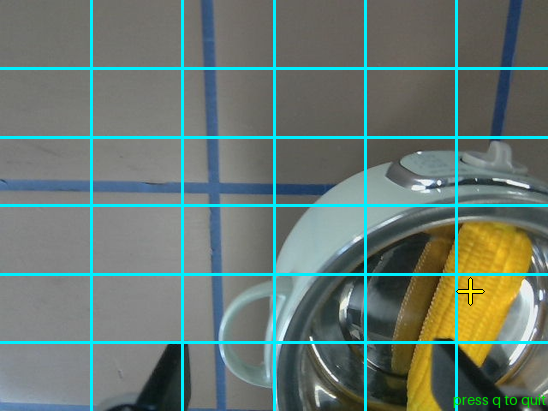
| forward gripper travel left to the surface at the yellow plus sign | 103 mm |
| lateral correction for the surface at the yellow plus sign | right |
